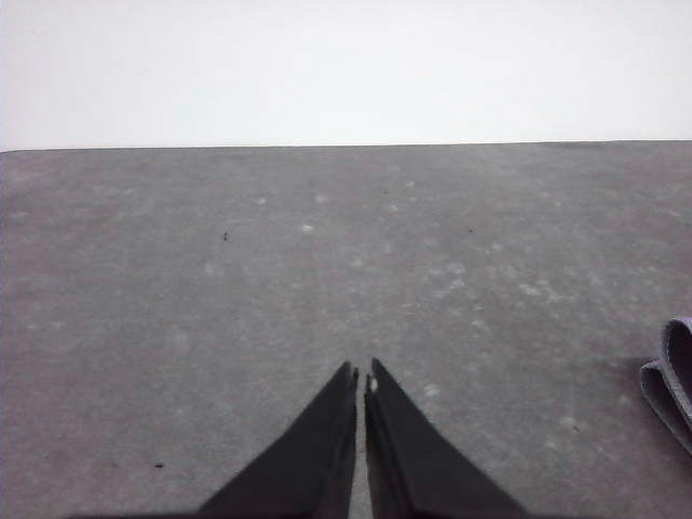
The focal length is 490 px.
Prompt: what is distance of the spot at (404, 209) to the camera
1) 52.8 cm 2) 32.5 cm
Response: 1)

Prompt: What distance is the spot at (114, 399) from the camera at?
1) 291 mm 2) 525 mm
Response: 1)

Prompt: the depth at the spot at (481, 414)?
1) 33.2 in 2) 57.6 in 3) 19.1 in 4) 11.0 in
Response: 4)

